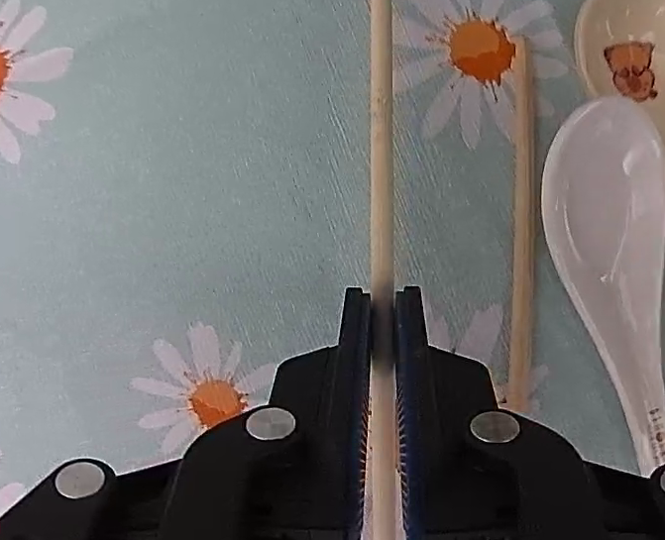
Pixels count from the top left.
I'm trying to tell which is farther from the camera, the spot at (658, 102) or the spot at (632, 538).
the spot at (658, 102)
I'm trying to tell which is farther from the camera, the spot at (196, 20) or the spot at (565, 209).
the spot at (196, 20)
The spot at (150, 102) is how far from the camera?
15.5 centimetres
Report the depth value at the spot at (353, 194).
15.3 centimetres
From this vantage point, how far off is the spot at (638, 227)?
13.6 centimetres
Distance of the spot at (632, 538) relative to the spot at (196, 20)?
15.7 centimetres
